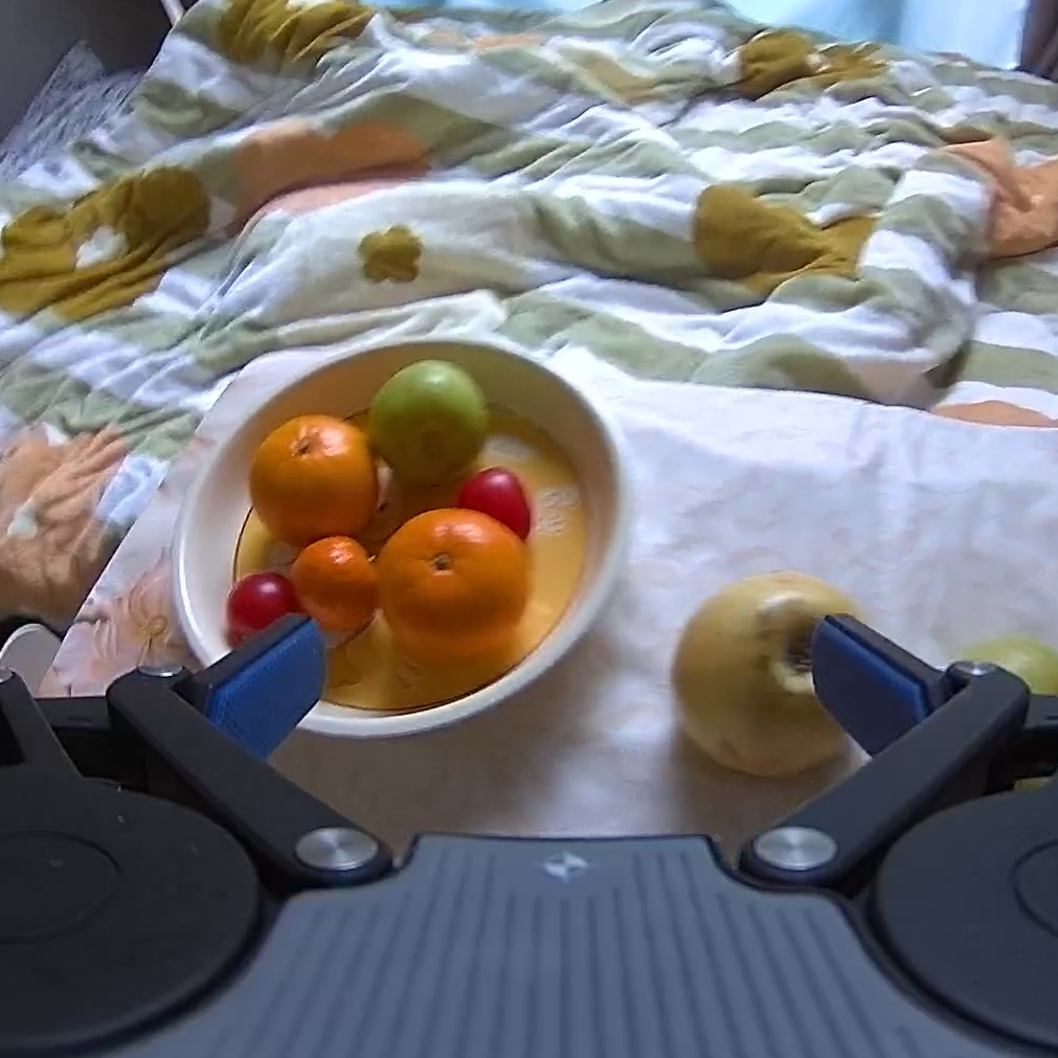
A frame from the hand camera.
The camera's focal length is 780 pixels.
* **nearest pick (the bowl, the large yellowish pear-like fruit located at (x=748, y=708)):** the large yellowish pear-like fruit
* **the orange located at (x=451, y=571) depth (from camera):** 26.4 centimeters
* **width of the green fruit located at (x=428, y=415):** 5.0 centimeters
* **lens-to-green fruit located at (x=428, y=415) distance:** 31.7 centimeters
* **the orange located at (x=451, y=571) grasp width:** 5.3 centimeters
